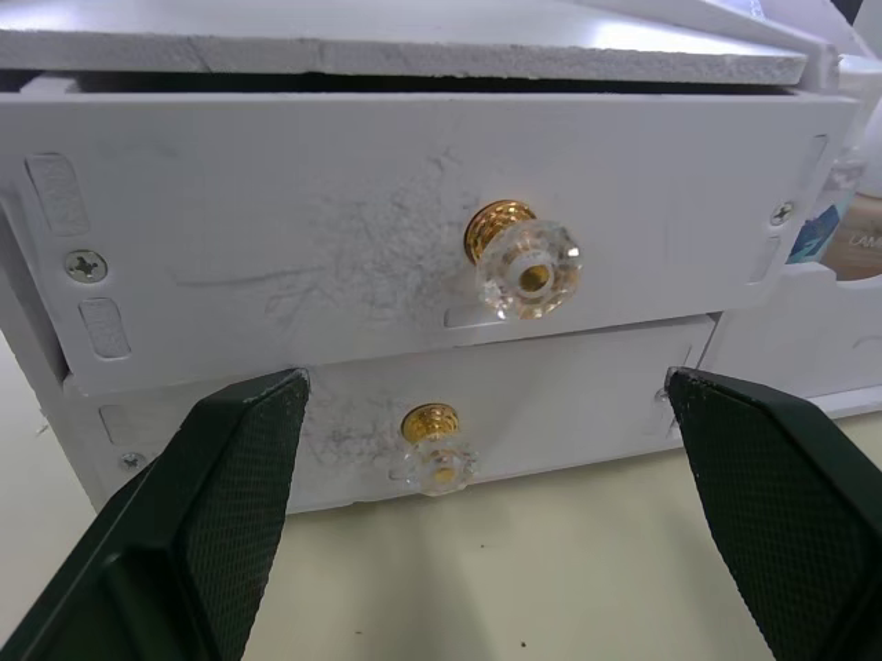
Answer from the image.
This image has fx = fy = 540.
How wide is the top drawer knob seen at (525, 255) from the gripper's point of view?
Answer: 1.7 cm
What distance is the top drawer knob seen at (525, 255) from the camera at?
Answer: 8.6 cm
